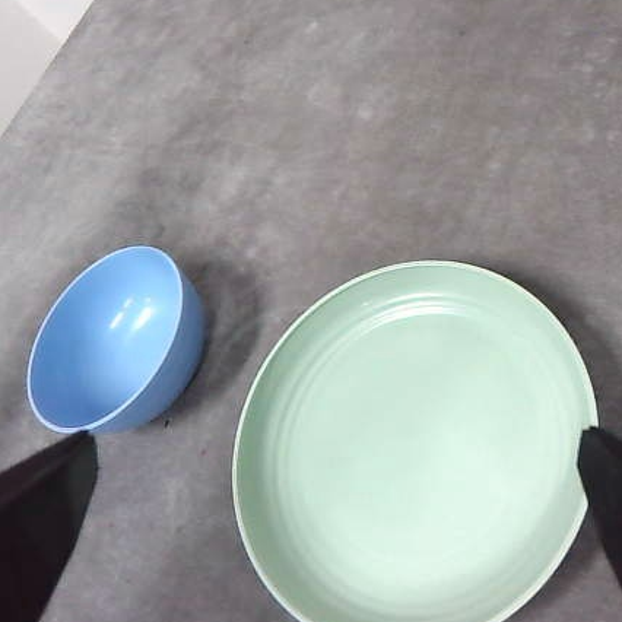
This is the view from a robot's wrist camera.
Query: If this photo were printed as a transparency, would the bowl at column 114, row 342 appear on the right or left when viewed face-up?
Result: left
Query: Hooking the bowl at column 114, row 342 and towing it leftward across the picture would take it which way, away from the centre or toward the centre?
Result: away from the centre
